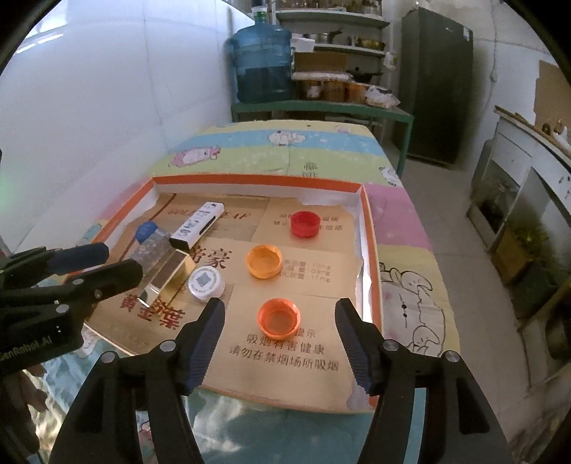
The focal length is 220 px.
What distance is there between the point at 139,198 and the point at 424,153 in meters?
2.125

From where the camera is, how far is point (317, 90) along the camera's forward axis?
2.580ft

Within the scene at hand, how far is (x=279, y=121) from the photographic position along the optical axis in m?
0.570

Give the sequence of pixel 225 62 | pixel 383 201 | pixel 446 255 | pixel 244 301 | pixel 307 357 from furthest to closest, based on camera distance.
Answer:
pixel 446 255 > pixel 225 62 > pixel 383 201 > pixel 244 301 > pixel 307 357

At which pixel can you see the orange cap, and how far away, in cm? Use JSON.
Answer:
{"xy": [279, 318], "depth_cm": 15.5}

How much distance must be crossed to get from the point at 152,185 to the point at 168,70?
0.391 metres

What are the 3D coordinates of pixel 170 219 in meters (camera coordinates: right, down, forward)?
(-0.141, -0.032, 0.253)

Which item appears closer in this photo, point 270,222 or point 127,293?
point 127,293

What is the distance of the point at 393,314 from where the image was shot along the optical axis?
0.157 m

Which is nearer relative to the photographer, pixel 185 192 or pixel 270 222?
pixel 270 222

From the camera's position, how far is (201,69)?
1.720ft

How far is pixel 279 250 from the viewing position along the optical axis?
0.187 meters

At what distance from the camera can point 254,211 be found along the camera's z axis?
0.254 metres

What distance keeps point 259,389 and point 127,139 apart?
481 millimetres

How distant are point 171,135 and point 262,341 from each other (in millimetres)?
557

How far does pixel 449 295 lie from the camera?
2.314 feet

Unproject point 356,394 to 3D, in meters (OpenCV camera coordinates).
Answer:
(0.049, 0.099, 0.115)

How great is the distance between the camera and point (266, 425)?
10.4cm
